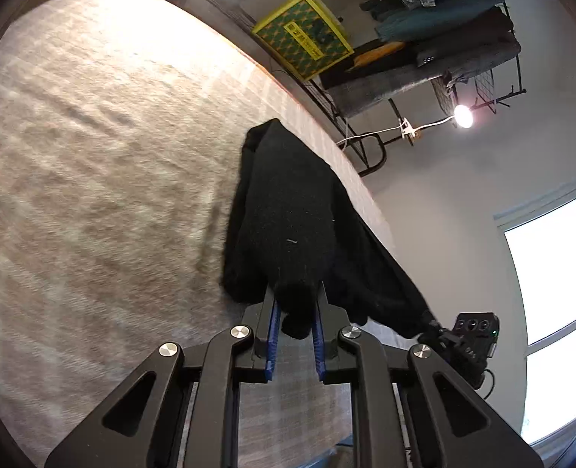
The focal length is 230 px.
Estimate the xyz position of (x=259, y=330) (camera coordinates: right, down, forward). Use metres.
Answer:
(-0.011, 0.038, 0.085)

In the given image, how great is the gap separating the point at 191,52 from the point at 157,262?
318mm

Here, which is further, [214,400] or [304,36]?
[304,36]

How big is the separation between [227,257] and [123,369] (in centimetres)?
13.1

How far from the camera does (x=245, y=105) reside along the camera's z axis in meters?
0.310

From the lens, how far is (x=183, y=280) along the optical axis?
163mm

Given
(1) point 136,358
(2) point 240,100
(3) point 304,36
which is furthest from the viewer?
(3) point 304,36

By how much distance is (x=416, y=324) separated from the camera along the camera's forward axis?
9.77 inches

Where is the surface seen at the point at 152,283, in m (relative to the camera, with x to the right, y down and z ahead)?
(-0.097, 0.036, 0.142)

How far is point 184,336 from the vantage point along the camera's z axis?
0.147m

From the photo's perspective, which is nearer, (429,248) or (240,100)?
(240,100)

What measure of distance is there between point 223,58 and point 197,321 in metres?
0.401

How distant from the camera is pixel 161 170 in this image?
174 mm

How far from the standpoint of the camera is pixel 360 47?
0.733 meters

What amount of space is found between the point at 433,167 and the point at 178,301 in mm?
1711

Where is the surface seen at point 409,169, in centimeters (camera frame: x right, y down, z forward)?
(88.8, -47.4, 146.9)

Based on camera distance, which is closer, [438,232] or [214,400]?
[214,400]

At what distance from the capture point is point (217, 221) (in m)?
0.208

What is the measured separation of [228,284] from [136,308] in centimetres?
7.8

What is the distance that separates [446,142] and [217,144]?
5.809 ft

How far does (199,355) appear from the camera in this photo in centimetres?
7.2

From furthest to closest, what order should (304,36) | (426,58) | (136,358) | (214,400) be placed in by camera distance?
1. (304,36)
2. (426,58)
3. (136,358)
4. (214,400)

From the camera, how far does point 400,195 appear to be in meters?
1.453
